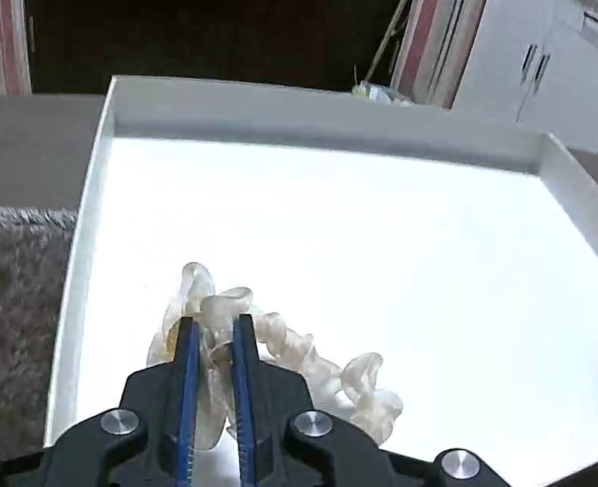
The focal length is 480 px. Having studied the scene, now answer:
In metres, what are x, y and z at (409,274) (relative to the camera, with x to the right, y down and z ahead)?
(0.057, 0.016, 0.239)

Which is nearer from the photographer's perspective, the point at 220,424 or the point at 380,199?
the point at 220,424

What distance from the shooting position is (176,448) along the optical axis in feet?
0.242

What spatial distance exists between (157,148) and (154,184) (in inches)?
1.34

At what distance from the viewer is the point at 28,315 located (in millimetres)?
167

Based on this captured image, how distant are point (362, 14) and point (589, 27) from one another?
916mm

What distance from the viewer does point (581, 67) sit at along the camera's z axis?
1.069 metres

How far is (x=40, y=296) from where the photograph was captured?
0.573 feet

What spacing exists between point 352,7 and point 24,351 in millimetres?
1790

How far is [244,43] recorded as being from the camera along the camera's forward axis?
166.2 cm

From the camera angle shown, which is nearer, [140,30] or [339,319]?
[339,319]

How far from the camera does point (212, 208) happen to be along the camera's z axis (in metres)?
0.238

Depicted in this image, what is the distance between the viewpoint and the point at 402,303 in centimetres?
22.3

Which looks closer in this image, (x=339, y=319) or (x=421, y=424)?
(x=421, y=424)

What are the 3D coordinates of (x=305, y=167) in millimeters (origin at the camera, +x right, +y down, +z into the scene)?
(5, -45, 283)

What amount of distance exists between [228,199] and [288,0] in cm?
158.5

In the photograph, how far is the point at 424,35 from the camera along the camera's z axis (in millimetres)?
1673

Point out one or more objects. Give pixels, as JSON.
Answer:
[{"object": "cream ruffled fabric scrunchie", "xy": [292, 356]}]
